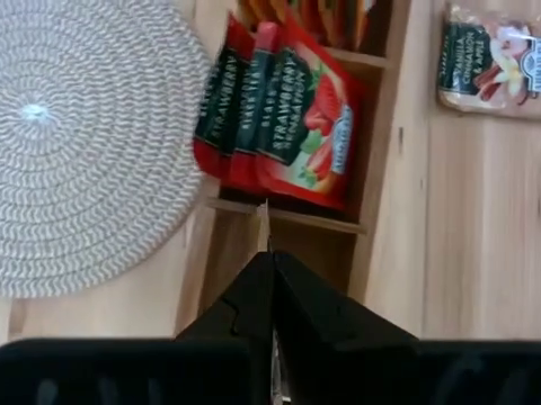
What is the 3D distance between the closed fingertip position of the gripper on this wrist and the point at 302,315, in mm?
39

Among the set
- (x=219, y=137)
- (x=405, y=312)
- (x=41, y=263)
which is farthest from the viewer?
(x=405, y=312)

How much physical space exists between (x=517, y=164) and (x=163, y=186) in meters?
0.205

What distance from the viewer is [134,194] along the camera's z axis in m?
0.194

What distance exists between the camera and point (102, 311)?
193mm

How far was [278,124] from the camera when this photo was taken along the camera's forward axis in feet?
0.447

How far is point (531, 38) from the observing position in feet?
0.740

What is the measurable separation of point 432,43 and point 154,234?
196 millimetres

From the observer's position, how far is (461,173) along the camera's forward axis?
220mm

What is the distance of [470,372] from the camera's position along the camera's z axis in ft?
0.120

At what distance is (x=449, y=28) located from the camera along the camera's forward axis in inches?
8.76

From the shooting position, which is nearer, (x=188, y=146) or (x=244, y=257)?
(x=244, y=257)

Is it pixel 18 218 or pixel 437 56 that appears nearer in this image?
pixel 18 218

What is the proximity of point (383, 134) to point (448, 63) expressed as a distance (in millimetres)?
91

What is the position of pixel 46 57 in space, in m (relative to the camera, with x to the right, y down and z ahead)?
(-0.125, -0.081, 0.193)

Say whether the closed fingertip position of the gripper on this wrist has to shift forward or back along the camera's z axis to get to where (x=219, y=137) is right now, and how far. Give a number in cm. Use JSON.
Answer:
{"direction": "forward", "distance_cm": 3.2}

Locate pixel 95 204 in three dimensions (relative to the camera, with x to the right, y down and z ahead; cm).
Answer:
(-9.5, 0.1, 19.1)

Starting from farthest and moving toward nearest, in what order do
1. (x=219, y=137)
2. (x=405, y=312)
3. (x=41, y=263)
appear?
(x=405, y=312)
(x=41, y=263)
(x=219, y=137)

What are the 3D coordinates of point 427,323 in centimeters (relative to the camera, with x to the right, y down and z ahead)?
(8.8, 6.8, 21.1)

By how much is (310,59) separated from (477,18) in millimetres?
139

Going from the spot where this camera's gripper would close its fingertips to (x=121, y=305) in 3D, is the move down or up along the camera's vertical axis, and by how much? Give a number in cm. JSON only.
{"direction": "down", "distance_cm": 3.7}

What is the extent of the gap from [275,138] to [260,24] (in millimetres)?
48

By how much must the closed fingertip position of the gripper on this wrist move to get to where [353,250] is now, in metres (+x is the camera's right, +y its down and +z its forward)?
(0.034, 0.001, 0.053)

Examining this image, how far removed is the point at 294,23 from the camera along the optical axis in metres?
0.145

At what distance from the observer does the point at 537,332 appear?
21.7 centimetres

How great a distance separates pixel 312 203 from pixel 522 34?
0.173m

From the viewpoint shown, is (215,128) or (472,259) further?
(472,259)
